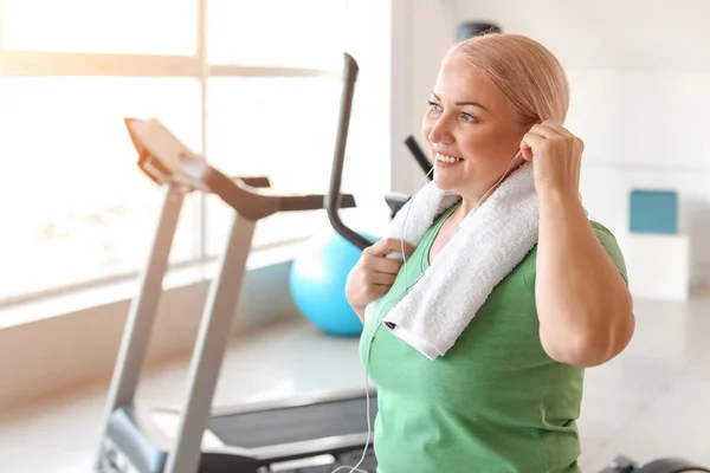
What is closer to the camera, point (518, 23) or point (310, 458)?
point (310, 458)

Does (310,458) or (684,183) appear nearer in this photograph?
(310,458)

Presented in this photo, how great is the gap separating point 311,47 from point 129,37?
1.46 metres

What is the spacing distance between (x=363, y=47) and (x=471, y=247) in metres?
4.14

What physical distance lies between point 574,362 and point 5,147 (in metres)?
2.85

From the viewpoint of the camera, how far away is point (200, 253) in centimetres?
469

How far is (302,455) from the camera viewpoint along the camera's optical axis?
2.88 m

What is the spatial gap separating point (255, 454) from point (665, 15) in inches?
148

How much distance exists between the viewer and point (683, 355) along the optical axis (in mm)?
4387

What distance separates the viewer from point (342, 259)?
4.38 m

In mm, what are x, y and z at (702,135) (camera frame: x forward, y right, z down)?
(5602, 1999, -582)

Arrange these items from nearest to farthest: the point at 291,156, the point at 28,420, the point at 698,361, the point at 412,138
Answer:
the point at 412,138 → the point at 28,420 → the point at 698,361 → the point at 291,156

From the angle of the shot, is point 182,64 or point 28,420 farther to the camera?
point 182,64

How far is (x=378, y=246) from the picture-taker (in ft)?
5.81

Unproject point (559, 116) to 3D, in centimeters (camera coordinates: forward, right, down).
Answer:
(156, 33, -19)

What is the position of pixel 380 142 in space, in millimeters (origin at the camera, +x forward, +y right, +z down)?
(5547, 145, -536)

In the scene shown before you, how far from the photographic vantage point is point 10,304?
3.72 metres

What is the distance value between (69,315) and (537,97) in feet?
8.77

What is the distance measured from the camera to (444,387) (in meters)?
1.51

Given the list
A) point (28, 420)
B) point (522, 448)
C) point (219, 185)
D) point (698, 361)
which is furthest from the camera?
point (698, 361)

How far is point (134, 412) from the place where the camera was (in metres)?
2.88

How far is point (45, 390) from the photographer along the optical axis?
371 centimetres

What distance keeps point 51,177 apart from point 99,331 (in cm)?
64
